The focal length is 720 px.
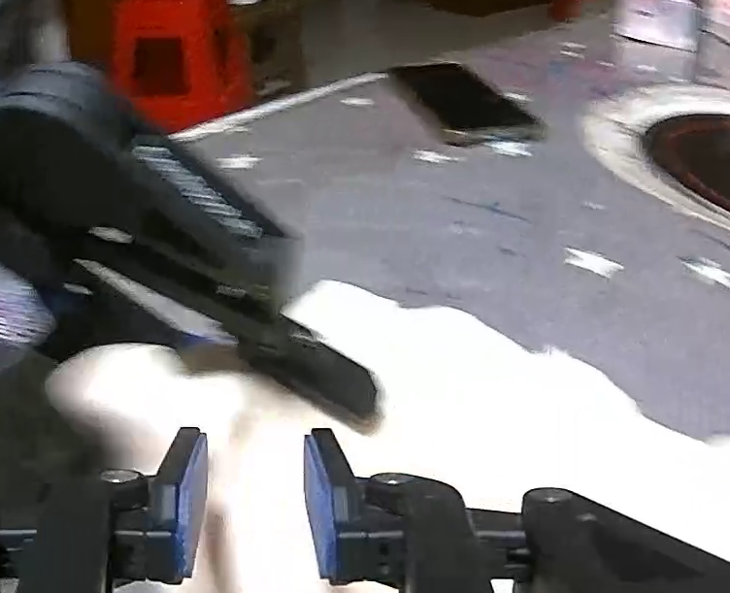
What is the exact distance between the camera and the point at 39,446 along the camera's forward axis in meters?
0.246

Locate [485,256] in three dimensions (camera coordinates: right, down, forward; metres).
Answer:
(0.062, -0.020, 0.368)

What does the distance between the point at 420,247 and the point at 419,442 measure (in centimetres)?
14.9

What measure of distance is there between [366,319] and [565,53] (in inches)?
20.59

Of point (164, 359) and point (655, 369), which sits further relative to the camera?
point (655, 369)

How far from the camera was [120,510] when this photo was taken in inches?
3.59

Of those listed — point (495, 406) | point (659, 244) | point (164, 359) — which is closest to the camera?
point (164, 359)

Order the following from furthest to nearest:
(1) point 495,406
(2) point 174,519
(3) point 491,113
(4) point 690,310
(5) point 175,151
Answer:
(3) point 491,113, (4) point 690,310, (1) point 495,406, (5) point 175,151, (2) point 174,519

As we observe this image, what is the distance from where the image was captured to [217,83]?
1982 mm

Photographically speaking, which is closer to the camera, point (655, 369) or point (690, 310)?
point (655, 369)

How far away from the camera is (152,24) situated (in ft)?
6.268

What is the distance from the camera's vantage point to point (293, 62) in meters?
2.570

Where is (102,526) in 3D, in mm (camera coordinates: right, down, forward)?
(-31, 28, 80)

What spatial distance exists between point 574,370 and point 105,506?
23.3 centimetres

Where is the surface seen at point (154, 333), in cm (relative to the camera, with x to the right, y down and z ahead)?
(-7.0, 1.3, 23.5)

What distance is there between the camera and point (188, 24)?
1889 mm

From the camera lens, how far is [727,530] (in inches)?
8.40

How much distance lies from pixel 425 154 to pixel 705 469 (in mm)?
298

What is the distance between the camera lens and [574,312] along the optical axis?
32.8 cm

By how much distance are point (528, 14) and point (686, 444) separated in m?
3.989

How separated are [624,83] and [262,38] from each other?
193.8 centimetres

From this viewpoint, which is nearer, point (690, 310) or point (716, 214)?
point (690, 310)

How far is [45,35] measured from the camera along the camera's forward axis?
1850mm
